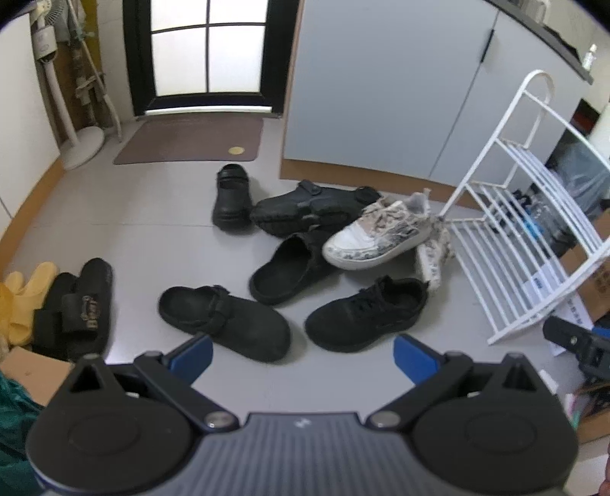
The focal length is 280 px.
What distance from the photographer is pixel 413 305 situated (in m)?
0.587

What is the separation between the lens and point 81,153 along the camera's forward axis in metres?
0.859

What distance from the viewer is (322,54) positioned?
539 millimetres

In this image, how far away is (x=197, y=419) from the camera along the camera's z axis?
56mm

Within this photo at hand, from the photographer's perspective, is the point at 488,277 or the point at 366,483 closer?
the point at 366,483

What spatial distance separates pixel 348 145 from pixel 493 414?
830mm

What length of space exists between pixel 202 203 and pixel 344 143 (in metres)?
0.455

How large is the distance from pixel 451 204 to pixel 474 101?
0.334 m

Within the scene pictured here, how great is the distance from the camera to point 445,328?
658 mm

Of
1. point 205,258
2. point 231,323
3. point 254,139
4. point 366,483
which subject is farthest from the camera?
point 254,139

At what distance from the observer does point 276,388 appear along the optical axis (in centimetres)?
53.1

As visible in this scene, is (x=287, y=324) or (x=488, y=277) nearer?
(x=287, y=324)

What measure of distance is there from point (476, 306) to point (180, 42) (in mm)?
1482

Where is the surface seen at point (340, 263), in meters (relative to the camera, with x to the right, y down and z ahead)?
(0.079, -0.010, 0.605)

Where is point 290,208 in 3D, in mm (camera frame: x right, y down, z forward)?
(-31, -137, 640)

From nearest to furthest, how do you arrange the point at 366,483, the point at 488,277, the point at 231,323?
the point at 366,483
the point at 231,323
the point at 488,277

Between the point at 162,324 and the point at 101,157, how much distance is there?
857 mm

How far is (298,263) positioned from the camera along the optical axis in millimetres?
636

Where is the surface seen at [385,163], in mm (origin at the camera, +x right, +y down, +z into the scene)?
(258, -328, 826)

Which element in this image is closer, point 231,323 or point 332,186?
point 231,323

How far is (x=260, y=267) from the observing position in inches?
25.20

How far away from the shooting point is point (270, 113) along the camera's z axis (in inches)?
45.07

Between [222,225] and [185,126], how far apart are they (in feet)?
2.240
